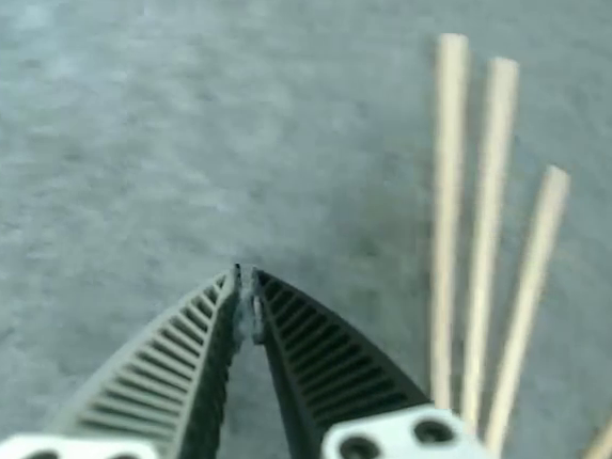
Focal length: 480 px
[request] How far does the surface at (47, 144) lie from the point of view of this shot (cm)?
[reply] Depth: 13.1 centimetres.
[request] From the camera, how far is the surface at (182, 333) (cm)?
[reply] It's roughly 10.1 centimetres from the lens.
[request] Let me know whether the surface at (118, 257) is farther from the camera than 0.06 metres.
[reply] yes
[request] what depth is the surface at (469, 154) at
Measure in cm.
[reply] I'd estimate 17.9 centimetres.
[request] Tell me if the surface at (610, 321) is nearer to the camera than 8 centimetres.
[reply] no
